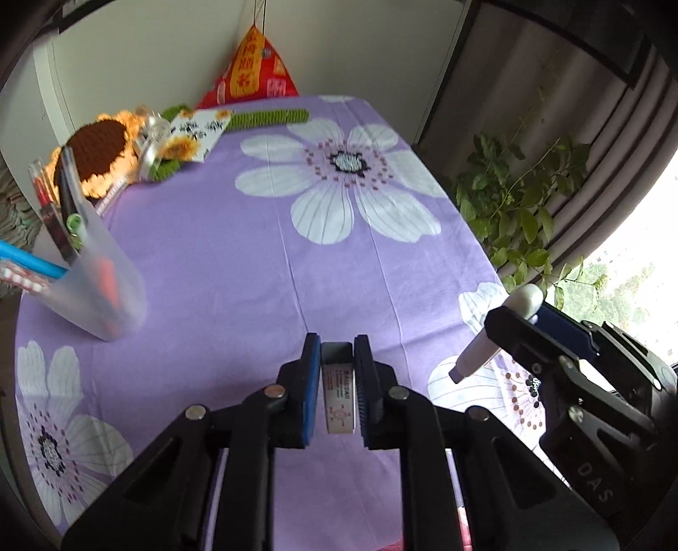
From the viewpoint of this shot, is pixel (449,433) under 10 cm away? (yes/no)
Yes.
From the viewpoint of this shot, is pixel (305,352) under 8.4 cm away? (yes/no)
No.
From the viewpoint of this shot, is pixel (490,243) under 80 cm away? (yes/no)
Yes.
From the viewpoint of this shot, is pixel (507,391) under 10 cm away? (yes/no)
No.
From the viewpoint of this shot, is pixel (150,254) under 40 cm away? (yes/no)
Yes.
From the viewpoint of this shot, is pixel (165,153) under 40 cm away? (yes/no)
Yes.
